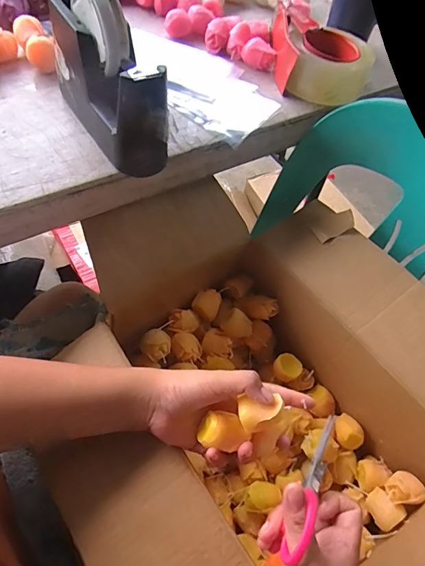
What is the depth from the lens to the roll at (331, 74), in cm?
54.9
